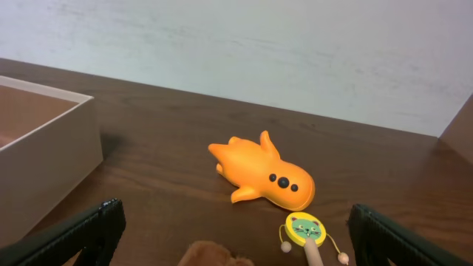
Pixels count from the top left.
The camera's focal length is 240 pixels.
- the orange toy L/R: Right.
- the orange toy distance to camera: 303 millimeters.
